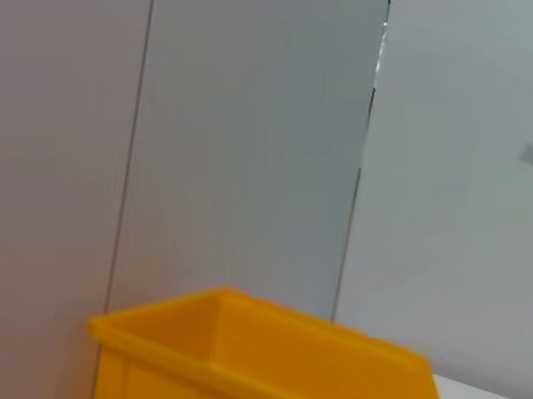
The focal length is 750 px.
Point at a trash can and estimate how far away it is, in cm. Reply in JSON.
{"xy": [230, 393], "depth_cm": 43.3}
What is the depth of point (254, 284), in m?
0.70
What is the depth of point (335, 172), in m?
0.82
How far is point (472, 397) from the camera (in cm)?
79.0
